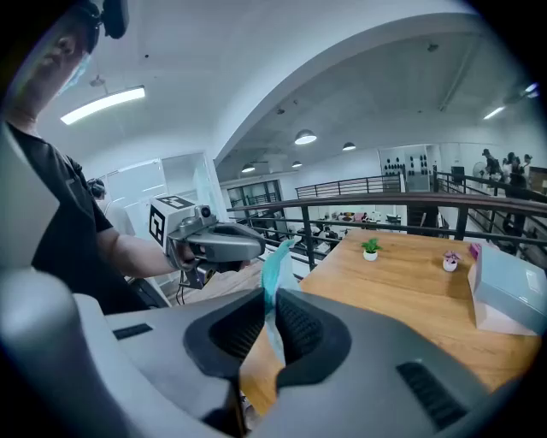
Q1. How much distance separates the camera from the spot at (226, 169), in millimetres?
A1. 4688 millimeters

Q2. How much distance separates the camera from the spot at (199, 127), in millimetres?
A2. 2094 millimeters

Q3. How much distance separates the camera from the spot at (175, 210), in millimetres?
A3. 166 millimeters

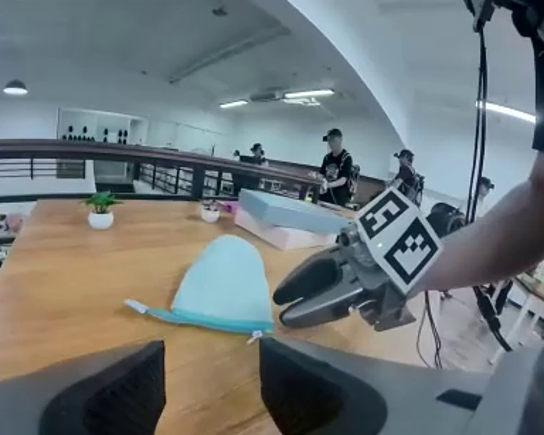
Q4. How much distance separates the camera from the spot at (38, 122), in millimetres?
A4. 2920 millimeters

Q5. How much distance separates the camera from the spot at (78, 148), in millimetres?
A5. 606 millimeters

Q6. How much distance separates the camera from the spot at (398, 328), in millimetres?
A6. 392 millimeters

